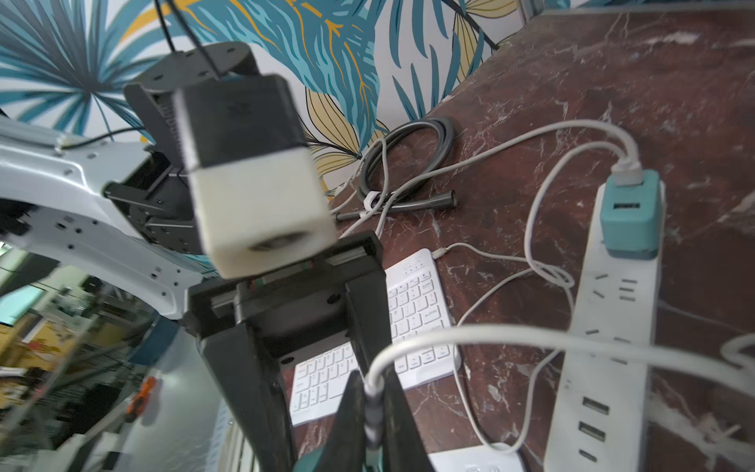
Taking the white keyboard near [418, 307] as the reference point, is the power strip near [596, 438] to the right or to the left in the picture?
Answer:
right
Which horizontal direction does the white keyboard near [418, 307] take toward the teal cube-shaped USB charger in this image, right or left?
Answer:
right
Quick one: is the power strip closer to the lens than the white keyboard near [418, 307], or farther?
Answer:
closer
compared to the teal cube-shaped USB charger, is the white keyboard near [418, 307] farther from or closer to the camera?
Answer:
farther
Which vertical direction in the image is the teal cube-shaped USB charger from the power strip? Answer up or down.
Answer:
up
